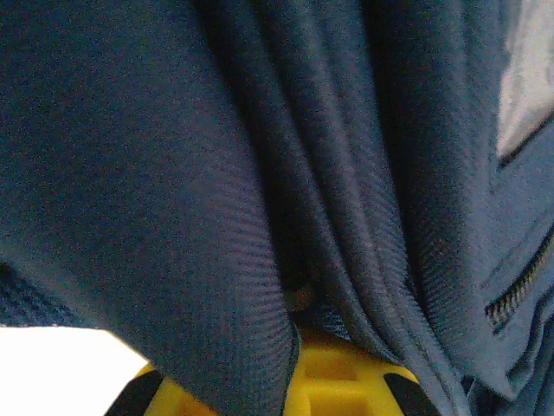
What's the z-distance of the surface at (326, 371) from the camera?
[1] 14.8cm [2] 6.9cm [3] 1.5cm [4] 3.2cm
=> [2]
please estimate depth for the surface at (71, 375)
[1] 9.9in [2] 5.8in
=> [2]
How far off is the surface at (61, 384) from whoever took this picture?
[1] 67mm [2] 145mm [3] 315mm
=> [2]
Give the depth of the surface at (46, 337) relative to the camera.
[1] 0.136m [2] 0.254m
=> [1]
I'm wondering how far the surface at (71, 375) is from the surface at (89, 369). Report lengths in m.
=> 0.007m
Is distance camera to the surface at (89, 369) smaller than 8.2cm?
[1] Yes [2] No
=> [2]
